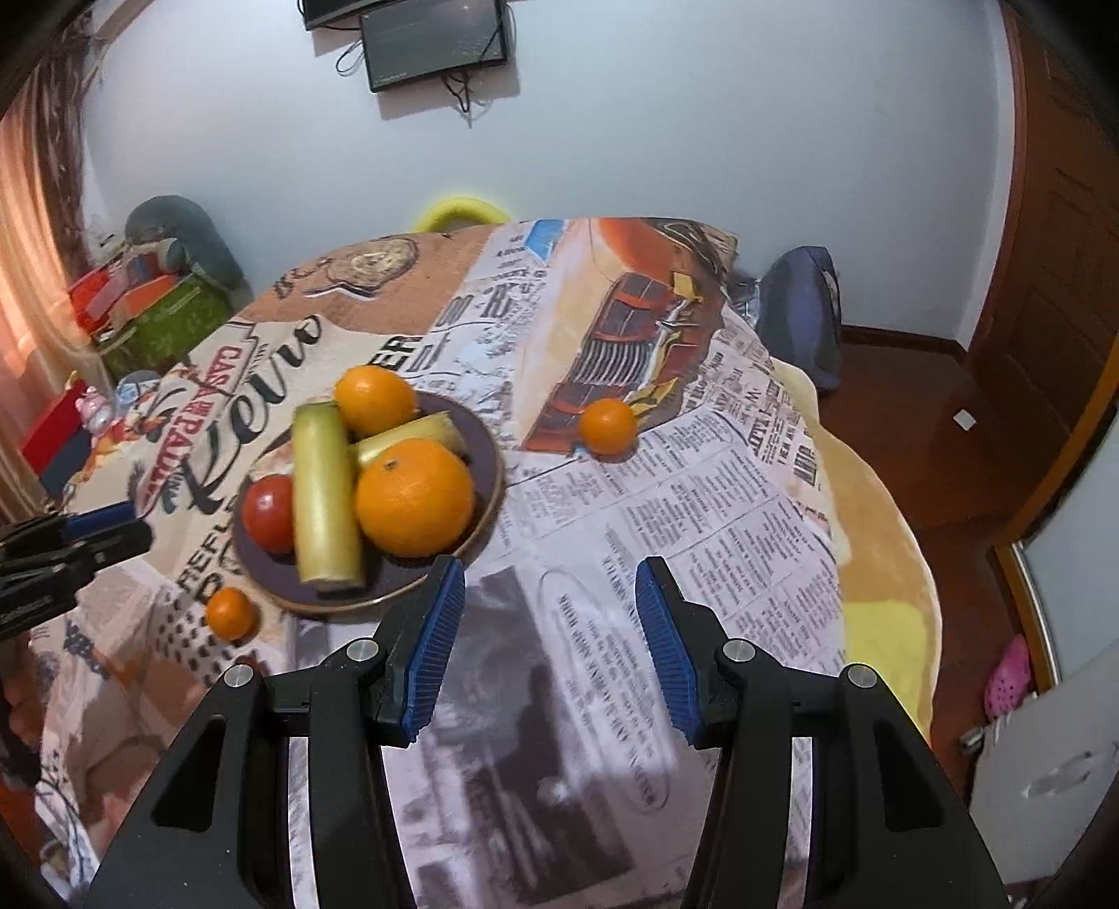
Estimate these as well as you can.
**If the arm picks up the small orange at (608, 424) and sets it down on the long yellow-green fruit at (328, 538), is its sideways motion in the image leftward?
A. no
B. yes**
B.

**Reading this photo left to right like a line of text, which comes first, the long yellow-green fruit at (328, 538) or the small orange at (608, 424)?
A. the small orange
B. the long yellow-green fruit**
B.

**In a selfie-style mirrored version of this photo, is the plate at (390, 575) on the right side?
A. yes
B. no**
A.

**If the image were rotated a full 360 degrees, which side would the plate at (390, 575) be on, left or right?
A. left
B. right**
A.

